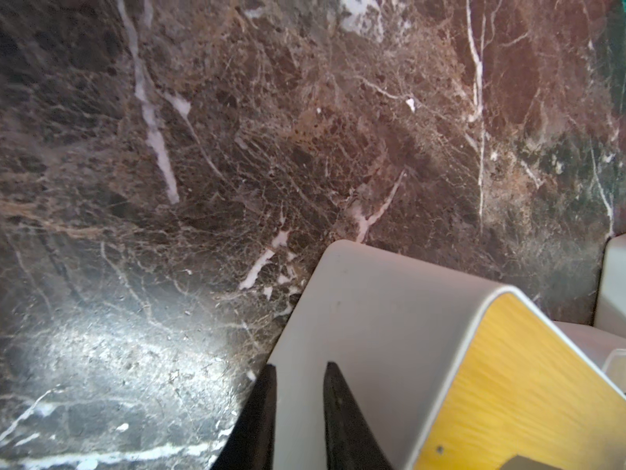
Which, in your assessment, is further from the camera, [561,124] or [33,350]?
[561,124]

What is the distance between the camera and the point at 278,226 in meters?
0.146

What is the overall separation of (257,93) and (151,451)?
180 mm

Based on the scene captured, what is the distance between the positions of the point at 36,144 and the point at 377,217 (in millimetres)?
172

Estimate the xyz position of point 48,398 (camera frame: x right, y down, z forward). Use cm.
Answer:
(-11.5, 6.7, 10.9)

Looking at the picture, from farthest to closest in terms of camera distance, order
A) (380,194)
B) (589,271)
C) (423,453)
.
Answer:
(589,271) → (380,194) → (423,453)

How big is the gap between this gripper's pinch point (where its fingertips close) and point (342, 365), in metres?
0.023

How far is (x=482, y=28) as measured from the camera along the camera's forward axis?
0.638ft

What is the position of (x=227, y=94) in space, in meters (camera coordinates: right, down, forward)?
(-0.041, -0.063, 0.122)

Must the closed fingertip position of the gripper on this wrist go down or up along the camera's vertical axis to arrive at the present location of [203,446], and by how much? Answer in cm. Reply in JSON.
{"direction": "down", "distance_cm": 6.3}

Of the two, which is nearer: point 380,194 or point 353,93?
point 353,93

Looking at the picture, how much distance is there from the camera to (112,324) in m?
0.116

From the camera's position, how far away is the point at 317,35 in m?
0.138

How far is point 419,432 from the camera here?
8.0cm

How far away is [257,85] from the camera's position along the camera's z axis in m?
0.128

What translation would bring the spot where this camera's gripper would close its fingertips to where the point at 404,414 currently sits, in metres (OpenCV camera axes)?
(0.034, 0.003, -0.012)

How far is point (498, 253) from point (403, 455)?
0.227 m

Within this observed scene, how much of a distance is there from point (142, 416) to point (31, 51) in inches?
6.08

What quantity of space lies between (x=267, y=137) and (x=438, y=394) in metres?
0.122

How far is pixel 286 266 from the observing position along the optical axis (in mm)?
152

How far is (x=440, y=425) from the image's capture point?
81 mm

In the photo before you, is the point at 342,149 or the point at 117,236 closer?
the point at 117,236

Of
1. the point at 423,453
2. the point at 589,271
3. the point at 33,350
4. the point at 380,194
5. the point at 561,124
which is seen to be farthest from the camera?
the point at 589,271

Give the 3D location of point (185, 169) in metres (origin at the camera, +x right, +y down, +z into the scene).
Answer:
(-0.060, -0.029, 0.119)

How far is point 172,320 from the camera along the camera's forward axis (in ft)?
0.419

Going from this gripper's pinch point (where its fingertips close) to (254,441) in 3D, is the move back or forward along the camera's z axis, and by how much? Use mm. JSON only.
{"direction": "back", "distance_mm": 33}

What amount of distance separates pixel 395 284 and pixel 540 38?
0.858ft
